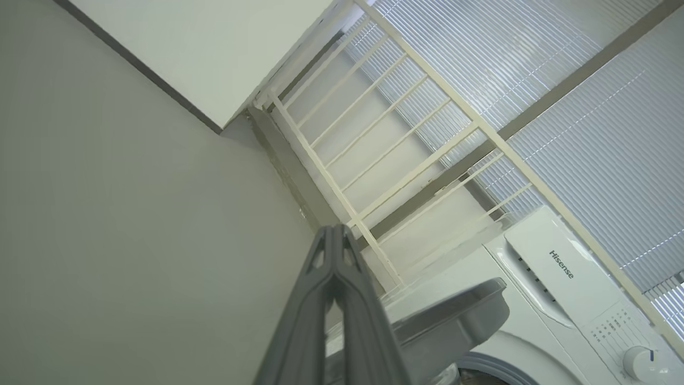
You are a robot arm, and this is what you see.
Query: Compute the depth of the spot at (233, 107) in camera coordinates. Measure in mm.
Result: Depth: 1169 mm.
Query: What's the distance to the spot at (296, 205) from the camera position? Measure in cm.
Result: I'd say 135.4 cm.
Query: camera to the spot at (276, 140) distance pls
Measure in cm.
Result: That's 145.3 cm.
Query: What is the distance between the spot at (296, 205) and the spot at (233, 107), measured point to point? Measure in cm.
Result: The distance is about 55.9 cm.
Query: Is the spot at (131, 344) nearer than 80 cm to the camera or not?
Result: Yes
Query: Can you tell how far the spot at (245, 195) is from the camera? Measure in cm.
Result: I'd say 112.6 cm.
